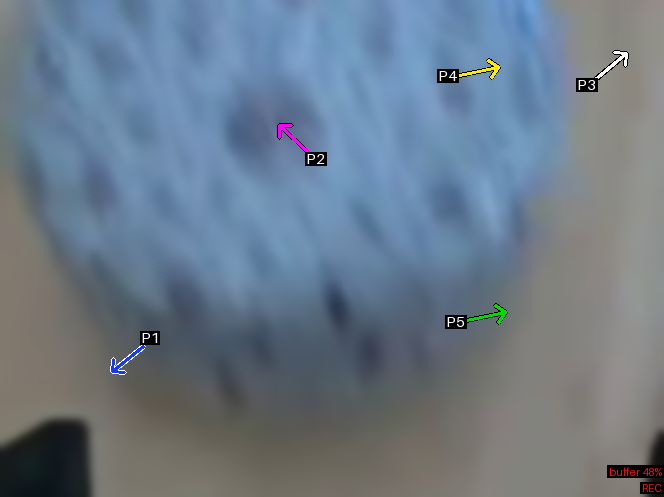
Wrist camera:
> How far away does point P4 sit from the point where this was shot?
Its depth is about 127 mm.
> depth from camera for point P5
About 151 mm.
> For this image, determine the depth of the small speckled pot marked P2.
It's 123 mm away.
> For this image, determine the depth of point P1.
It's roughly 148 mm from the lens.
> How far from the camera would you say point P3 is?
It's 172 mm away.
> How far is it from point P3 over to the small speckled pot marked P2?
My estimate is 74 mm.
